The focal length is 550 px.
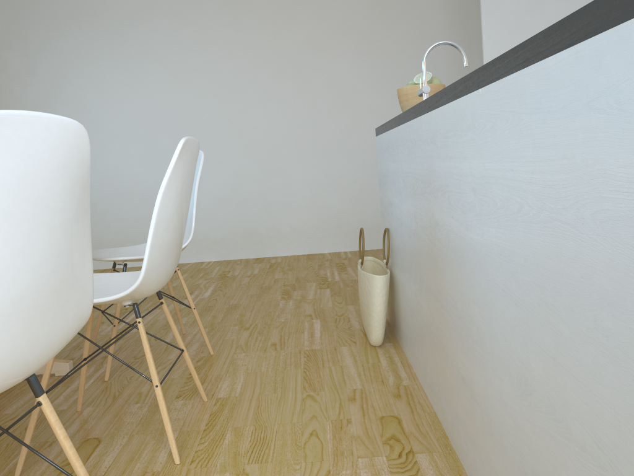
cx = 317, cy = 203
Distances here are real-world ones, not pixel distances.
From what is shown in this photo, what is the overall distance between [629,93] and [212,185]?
4.54 metres

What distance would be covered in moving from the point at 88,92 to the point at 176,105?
78 cm

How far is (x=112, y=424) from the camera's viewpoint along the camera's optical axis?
1.77 metres

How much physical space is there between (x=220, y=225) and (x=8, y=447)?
131 inches

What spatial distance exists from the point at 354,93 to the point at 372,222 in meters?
1.17

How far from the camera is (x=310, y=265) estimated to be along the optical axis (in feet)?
14.4

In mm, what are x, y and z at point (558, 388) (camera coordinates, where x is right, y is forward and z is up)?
(349, 790, -267)

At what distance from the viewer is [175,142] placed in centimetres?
489

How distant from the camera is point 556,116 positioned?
0.73 metres

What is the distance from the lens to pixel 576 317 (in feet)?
2.36

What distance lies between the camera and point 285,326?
2747 mm

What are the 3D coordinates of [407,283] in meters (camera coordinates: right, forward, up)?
(0.34, 2.05, -0.30)

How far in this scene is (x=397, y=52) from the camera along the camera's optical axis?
4870mm

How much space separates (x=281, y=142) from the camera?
4905 millimetres

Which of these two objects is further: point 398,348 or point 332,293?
point 332,293

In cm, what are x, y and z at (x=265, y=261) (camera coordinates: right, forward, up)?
(-44, 472, -50)

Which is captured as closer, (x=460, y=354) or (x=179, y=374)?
(x=460, y=354)

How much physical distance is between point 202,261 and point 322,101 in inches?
70.8

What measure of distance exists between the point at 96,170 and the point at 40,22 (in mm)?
1373

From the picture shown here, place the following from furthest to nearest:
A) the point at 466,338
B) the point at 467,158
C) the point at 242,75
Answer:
1. the point at 242,75
2. the point at 466,338
3. the point at 467,158

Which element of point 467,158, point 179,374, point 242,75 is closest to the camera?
point 467,158

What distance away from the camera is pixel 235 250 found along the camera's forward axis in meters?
4.96

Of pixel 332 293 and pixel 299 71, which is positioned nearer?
pixel 332 293
